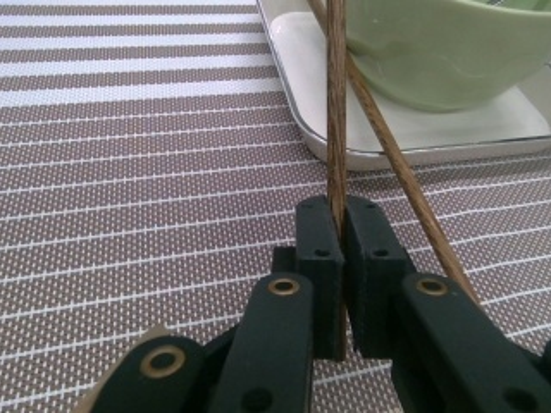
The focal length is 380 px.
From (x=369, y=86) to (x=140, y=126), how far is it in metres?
0.116

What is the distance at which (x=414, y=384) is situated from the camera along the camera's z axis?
2.68 inches

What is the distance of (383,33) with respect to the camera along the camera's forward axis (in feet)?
0.499

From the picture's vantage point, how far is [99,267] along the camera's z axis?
13.2 centimetres

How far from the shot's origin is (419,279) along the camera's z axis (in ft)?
0.238

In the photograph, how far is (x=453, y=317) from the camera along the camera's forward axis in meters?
0.061

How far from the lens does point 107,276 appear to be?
0.131m

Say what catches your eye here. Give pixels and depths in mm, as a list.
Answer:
- green bowl (464, 52): 141 mm
- white tray (448, 133): 181 mm
- striped mat (104, 172): 156 mm

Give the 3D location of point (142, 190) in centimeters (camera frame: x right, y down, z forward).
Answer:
(-5.3, -0.7, 15.2)

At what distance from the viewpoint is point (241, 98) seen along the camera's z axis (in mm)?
189

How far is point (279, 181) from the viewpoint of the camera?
160mm

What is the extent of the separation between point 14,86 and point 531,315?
0.799 ft

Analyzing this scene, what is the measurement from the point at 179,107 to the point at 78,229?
0.244 feet

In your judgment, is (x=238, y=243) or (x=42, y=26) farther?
(x=42, y=26)

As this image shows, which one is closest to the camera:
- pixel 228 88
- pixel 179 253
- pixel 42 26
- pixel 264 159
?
pixel 179 253

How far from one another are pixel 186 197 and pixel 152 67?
8.8cm

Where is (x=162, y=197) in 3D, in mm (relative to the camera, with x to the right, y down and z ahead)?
(-45, -4, 151)

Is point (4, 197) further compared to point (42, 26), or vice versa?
point (42, 26)
